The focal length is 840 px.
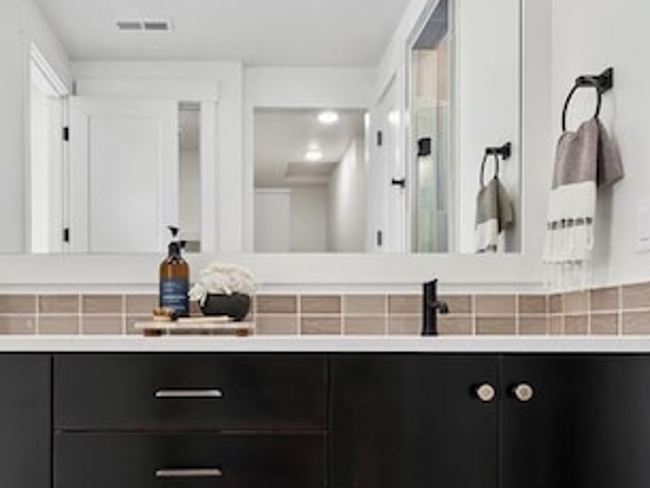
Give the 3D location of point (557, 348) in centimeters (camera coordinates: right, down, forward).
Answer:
(45, 21, 168)

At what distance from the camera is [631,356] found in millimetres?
1700

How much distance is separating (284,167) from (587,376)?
99 cm

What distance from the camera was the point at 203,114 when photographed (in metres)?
2.33

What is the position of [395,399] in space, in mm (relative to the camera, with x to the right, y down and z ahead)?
(137, 307, 1660)

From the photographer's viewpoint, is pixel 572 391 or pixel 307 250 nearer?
pixel 572 391

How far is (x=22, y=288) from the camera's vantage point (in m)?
2.20

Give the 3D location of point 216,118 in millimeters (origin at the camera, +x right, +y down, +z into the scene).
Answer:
(-300, -340, 2325)

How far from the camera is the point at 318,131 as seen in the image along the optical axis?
2321 millimetres

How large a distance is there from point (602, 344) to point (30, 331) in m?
1.41

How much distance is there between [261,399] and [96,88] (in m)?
1.10

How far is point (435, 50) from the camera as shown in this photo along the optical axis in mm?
2368

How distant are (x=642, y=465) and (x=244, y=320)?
3.20ft

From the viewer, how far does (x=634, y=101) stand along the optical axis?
1.98 metres

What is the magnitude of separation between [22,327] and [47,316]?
0.24 ft

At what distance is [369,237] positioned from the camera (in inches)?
90.7

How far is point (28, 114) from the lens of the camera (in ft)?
7.43

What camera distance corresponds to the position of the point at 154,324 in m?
2.01

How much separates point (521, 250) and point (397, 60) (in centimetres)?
61

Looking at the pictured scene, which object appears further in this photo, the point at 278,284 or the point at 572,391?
the point at 278,284

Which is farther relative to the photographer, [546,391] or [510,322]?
[510,322]
